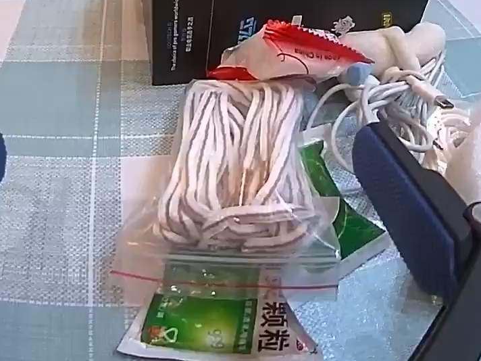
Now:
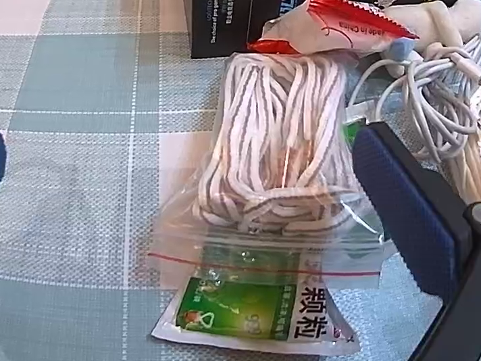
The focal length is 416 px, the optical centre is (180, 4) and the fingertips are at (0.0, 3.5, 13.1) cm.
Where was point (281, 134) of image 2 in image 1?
[238, 156]
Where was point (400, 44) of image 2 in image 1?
[356, 68]
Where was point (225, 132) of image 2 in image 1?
[184, 154]
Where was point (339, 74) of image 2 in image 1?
[295, 99]
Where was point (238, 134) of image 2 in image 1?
[196, 157]
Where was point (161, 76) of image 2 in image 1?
[122, 102]
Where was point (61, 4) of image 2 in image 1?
[25, 32]
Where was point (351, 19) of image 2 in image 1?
[306, 46]
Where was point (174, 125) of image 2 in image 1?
[135, 149]
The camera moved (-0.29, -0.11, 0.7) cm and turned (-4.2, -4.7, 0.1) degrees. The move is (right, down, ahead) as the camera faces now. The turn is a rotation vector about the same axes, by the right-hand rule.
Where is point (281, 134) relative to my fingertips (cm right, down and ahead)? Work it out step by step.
Match in image 1: (238, 156)
Lens distortion: too large to triangulate
Estimated depth ≈ 14.7 cm
Right of the camera ≈ 3.8 cm
Down from the camera ≈ 4.8 cm
From the fingertips = (right, down, depth) − fingertips = (3.8, 4.8, 14.7) − (0.0, 3.5, 13.1) = (3.8, 1.3, 1.6) cm
Would closing now pinch that exact spot? maybe
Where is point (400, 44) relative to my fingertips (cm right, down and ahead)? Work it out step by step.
Match in image 1: (356, 68)
Lens distortion: too large to triangulate
Estimated depth ≈ 19.0 cm
Right of the camera ≈ 11.2 cm
Down from the camera ≈ 2.0 cm
From the fingertips = (right, down, depth) − fingertips = (11.2, 2.0, 19.0) − (0.0, 3.5, 13.1) = (11.2, -1.5, 5.9) cm
Would closing now pinch that exact spot? no
